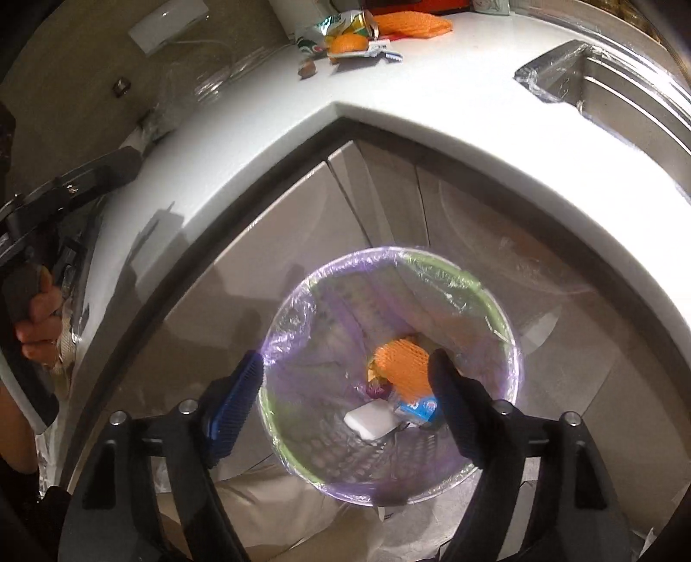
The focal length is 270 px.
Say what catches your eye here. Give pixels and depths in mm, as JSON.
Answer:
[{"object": "white block", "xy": [372, 419], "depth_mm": 384}, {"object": "blue carton", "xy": [417, 409], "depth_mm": 377}, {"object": "bin", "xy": [497, 311], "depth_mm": 213}]

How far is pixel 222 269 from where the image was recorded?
0.806 feet

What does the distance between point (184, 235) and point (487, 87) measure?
0.268 metres

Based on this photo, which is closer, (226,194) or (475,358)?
(226,194)

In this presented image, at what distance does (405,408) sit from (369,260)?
9.91 inches

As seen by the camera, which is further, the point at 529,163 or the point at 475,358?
the point at 475,358

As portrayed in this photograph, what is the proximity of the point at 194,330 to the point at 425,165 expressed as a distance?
27.9 cm

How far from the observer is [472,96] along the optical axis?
137 mm

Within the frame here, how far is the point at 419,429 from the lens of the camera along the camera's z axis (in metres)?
0.377

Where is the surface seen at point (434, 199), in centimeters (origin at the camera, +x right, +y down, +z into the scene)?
(7.9, -7.5, 21.9)

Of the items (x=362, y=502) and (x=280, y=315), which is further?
(x=280, y=315)

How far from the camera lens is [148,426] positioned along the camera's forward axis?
63mm

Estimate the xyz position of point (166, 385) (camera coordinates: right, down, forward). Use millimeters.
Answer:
(-230, 132, 272)

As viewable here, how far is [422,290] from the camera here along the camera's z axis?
27.3 centimetres

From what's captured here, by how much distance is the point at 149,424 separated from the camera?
0.064 m

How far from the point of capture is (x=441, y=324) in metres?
0.303

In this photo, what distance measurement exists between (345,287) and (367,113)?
0.199m

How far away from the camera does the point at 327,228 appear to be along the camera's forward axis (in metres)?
0.303
